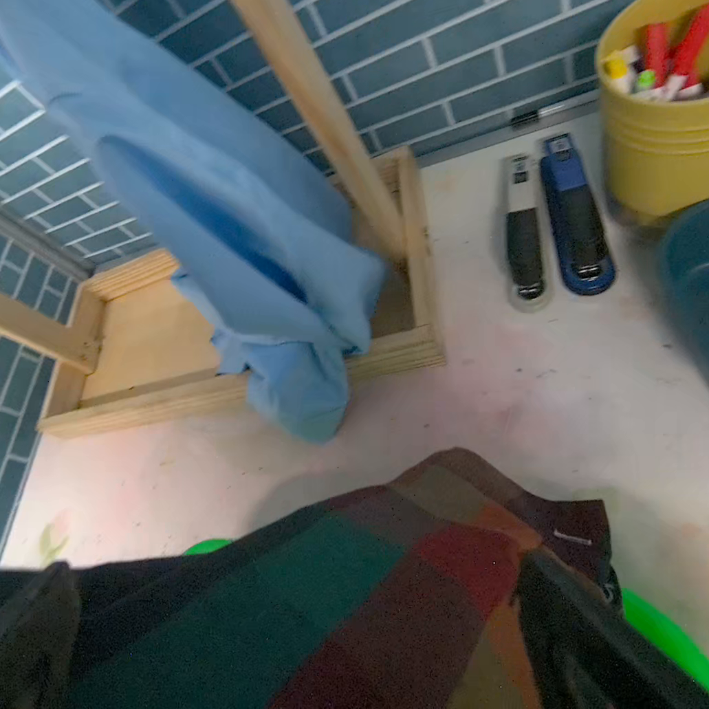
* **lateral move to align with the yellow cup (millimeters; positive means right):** 265
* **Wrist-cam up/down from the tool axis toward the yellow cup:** up
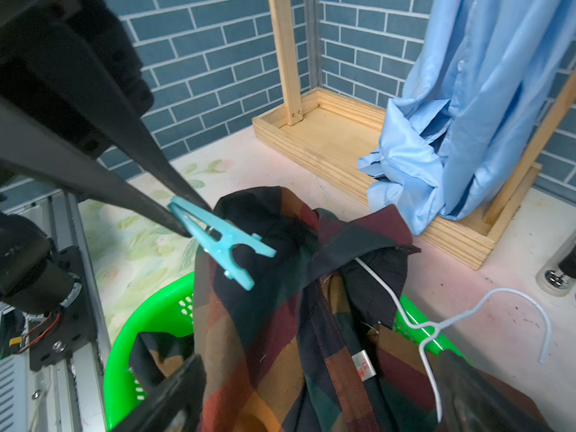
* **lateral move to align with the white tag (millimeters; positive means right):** 40
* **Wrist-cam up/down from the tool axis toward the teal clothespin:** up
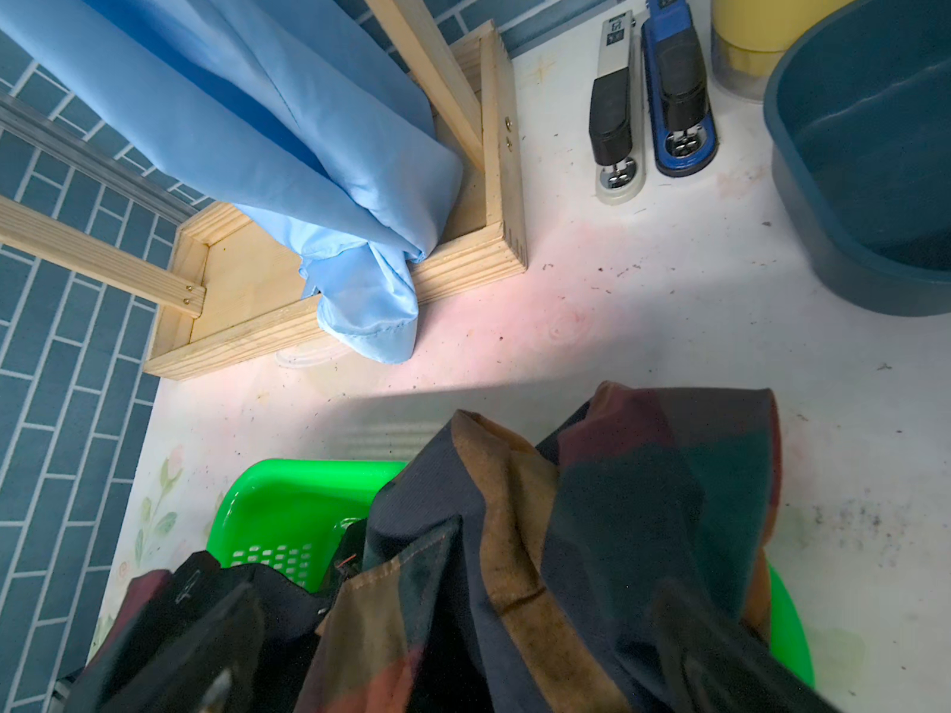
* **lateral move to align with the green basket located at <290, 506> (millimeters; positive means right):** -139
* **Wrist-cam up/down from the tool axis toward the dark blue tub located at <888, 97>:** up
